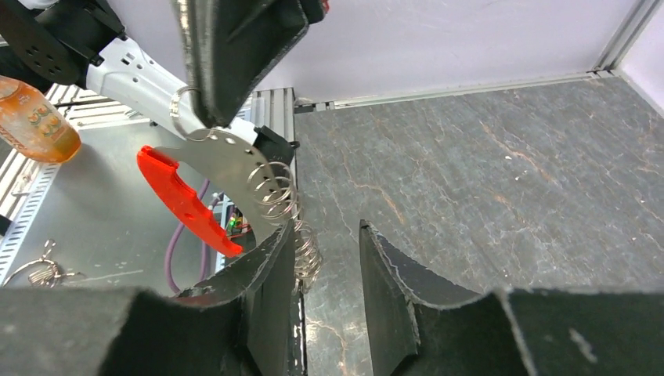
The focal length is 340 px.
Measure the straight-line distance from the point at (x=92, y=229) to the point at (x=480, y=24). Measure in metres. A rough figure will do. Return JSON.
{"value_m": 0.82}

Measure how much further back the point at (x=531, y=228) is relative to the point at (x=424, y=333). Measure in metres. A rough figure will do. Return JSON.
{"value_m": 0.47}

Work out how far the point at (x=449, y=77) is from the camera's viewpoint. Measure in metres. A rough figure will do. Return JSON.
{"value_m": 0.77}

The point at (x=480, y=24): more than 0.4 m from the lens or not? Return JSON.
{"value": true}

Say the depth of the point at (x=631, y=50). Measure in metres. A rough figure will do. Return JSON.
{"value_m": 0.71}

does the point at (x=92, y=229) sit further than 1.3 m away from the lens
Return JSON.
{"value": false}

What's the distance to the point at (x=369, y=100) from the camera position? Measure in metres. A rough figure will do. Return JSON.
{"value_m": 0.72}

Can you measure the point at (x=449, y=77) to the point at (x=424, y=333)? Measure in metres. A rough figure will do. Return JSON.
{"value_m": 0.82}

